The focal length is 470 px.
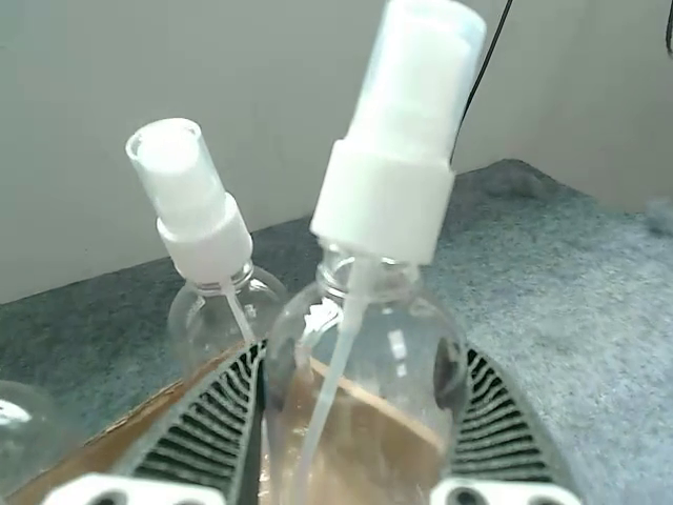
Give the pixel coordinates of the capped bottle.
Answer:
[364, 368]

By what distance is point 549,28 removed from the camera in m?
0.43

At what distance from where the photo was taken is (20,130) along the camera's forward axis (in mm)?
288

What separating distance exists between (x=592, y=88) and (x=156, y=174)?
0.50 meters

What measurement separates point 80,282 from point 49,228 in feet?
0.14

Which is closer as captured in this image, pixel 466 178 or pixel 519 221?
pixel 519 221

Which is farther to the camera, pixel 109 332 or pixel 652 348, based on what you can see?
pixel 109 332

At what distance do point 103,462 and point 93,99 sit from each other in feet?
0.73

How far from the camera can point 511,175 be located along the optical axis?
17.50 inches

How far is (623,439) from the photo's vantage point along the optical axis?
0.20 m

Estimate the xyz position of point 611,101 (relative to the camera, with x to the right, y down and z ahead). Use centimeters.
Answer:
(28.2, -16.3, 51.1)

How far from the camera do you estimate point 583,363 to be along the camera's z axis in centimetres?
24.2

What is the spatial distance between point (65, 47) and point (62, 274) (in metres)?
0.15

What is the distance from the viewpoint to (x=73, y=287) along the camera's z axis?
0.33 meters

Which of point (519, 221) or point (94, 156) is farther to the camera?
point (519, 221)

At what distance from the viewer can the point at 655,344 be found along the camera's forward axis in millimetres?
250

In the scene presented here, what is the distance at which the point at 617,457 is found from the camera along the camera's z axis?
0.20 m

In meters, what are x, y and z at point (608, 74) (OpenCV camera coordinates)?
(0.268, -0.185, 0.490)
